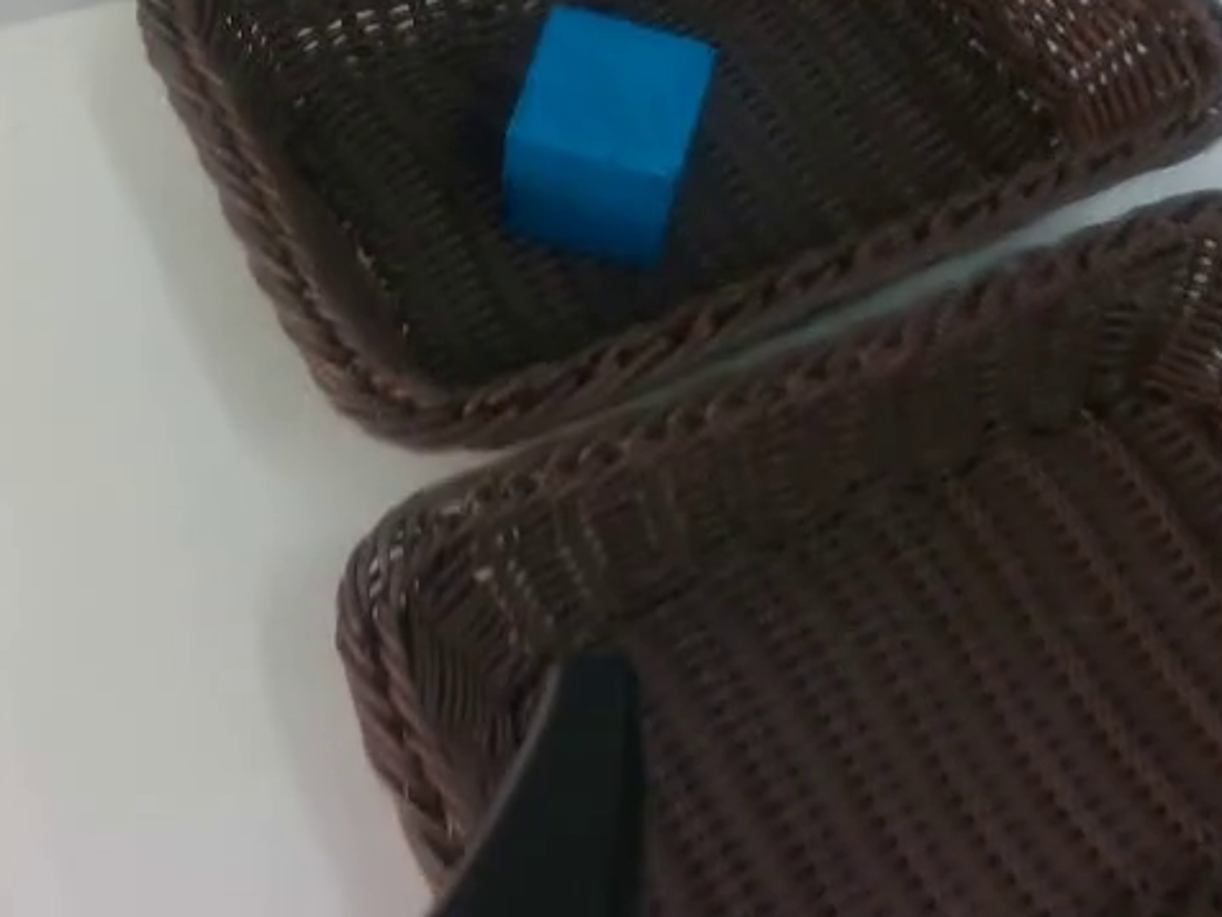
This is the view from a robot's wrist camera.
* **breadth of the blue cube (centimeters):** 5.0
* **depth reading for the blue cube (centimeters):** 43.9
